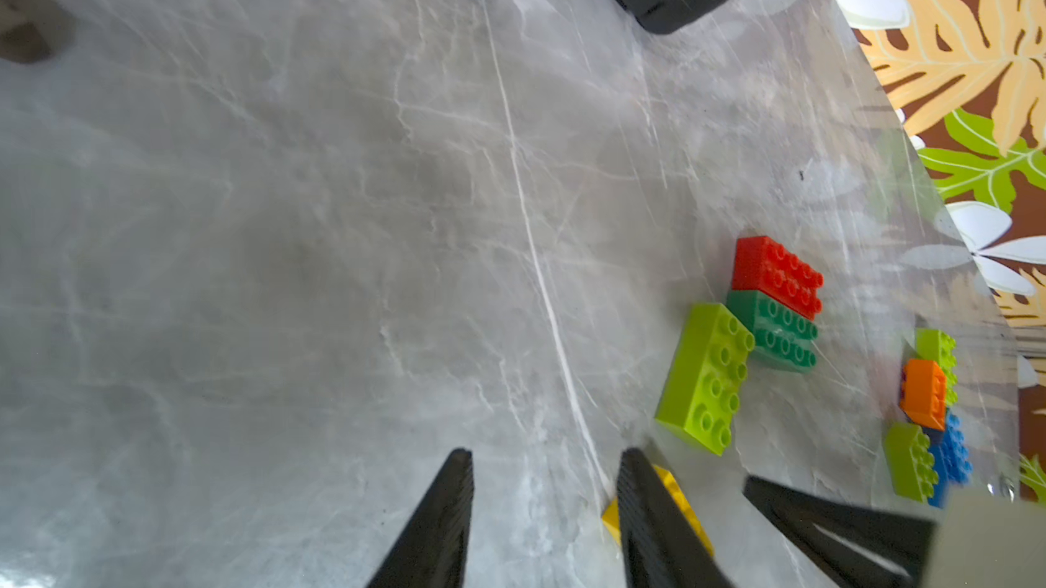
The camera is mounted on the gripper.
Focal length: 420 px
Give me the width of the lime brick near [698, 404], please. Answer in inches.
1.5 inches or so.
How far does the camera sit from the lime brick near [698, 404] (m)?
0.202 meters from the camera.
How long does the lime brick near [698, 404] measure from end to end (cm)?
Maybe 6.4 centimeters.
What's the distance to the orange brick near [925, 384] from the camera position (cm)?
Roughly 37.2 centimeters from the viewpoint.
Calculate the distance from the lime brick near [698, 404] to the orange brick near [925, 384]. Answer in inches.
12.6 inches
